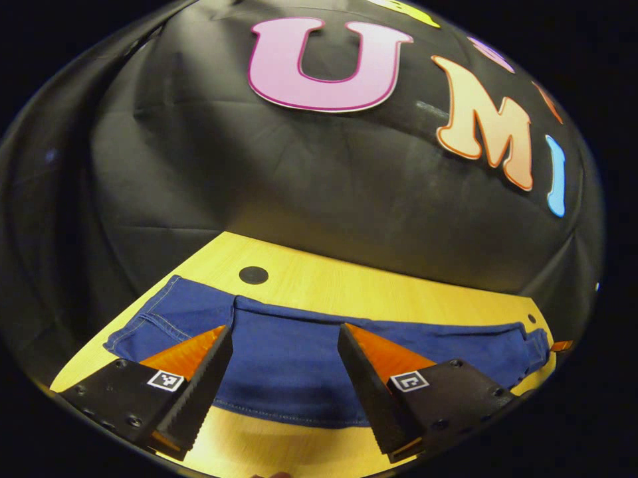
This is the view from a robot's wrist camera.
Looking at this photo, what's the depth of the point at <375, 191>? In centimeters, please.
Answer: roughly 35.3 cm
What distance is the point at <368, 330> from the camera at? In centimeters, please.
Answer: roughly 27.7 cm
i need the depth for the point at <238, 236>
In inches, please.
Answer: roughly 18.2 in
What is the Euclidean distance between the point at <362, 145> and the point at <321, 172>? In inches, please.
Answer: roughly 3.5 in
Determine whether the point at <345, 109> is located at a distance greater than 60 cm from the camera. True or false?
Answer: false
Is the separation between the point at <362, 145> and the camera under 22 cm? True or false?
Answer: false
